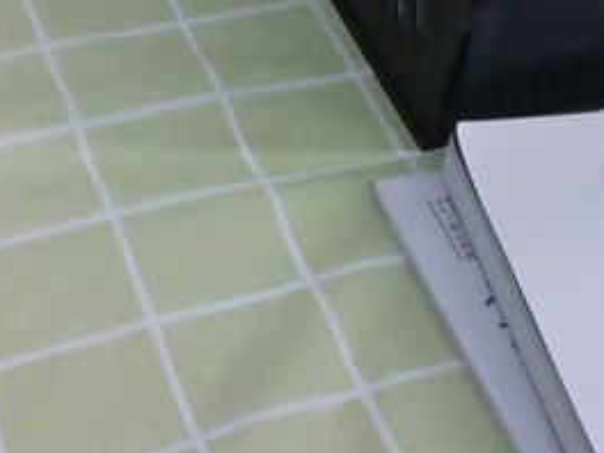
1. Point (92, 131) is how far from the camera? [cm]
44.7 cm
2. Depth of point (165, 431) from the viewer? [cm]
37.7 cm
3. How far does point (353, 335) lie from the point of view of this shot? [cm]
40.3 cm
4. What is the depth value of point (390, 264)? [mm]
421 mm
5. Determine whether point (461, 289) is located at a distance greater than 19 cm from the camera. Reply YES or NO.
YES
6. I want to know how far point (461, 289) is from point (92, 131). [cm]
12.9 cm
